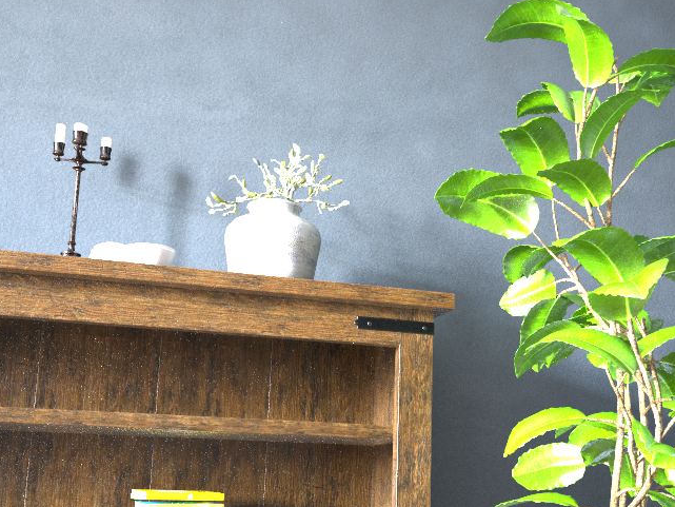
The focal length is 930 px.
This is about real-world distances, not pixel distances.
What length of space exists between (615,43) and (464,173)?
124 cm

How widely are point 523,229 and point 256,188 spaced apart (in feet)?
2.70

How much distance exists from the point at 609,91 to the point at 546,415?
1.55 metres

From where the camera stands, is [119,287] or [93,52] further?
[93,52]

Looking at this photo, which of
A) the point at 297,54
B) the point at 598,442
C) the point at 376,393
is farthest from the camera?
the point at 297,54

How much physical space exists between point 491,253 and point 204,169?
35.4 inches

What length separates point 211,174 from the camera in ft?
8.81

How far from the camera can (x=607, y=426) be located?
6.65 feet

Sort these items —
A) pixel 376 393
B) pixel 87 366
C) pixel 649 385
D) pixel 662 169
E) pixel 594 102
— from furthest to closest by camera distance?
1. pixel 662 169
2. pixel 376 393
3. pixel 87 366
4. pixel 594 102
5. pixel 649 385

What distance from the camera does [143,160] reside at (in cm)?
264

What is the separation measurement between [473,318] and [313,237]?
686 millimetres

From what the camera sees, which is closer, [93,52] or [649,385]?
[649,385]

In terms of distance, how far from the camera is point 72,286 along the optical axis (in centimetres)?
210

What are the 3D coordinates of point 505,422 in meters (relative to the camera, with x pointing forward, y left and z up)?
(2.75, -0.50, -0.50)

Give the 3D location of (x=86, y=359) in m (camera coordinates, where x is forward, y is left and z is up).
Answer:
(2.43, 0.64, -0.27)

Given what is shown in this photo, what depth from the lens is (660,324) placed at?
2257mm

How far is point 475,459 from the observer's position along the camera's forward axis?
2699mm

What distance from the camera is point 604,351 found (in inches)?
71.8

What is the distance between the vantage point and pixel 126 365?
2458 mm

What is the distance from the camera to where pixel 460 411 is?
272 cm

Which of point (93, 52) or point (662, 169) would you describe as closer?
point (93, 52)

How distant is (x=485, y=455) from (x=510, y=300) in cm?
54

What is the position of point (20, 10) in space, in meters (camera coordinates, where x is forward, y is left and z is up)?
(2.65, 0.86, 0.66)
